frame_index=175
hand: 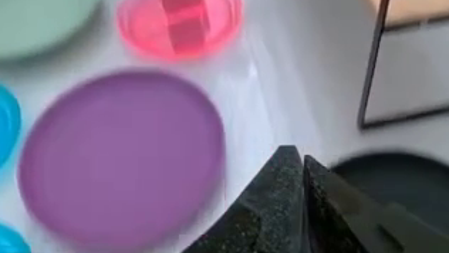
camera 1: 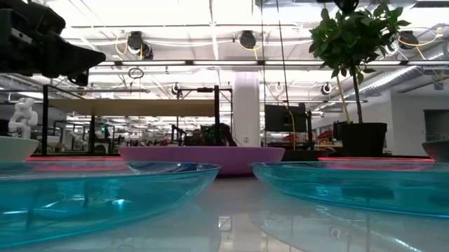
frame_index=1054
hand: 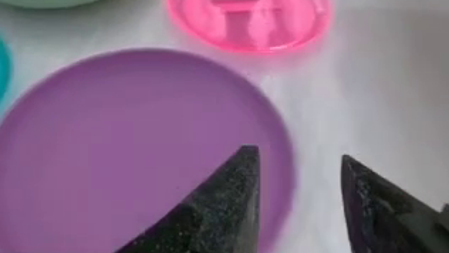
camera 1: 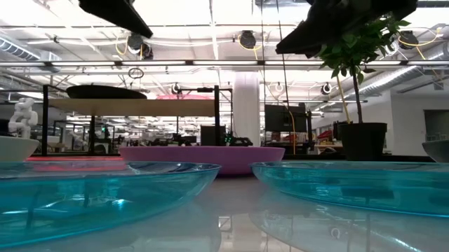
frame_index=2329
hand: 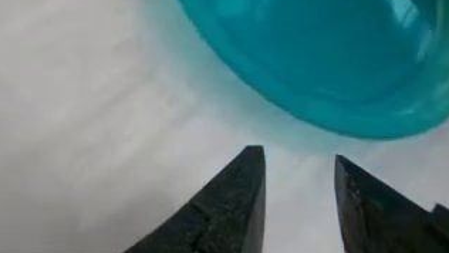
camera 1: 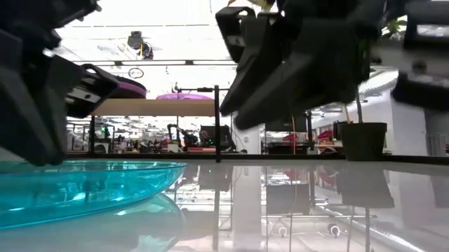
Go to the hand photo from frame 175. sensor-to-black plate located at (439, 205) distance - 15.9 in
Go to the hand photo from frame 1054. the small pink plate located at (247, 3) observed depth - 17.0 in
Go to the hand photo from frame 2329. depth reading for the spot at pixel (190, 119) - 5.7 in
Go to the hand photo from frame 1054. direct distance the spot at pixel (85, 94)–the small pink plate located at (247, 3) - 7.1 in
